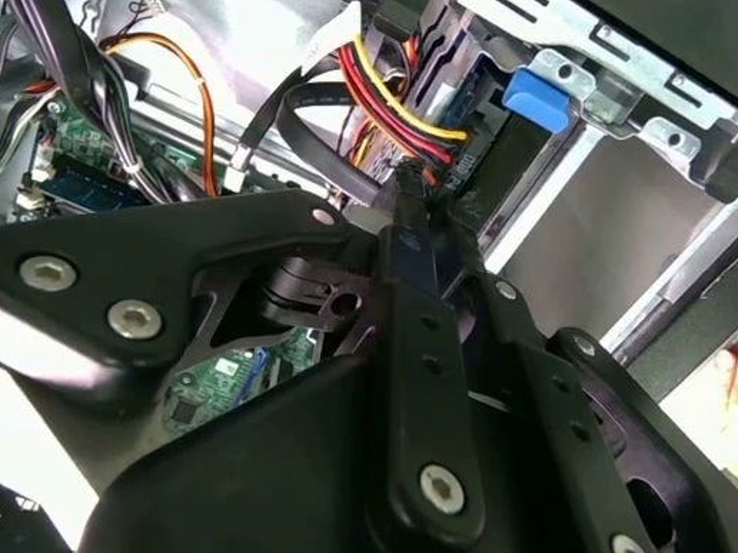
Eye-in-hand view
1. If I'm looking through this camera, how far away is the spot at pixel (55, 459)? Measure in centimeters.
6.5 centimeters.
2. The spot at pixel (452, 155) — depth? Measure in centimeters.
15.0 centimeters.
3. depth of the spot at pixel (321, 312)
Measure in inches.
4.4 inches.
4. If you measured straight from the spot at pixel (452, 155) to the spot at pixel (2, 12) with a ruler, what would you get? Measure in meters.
0.244 meters.
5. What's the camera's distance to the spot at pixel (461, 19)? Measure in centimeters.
18.1 centimeters.
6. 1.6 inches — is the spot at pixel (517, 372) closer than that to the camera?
No.
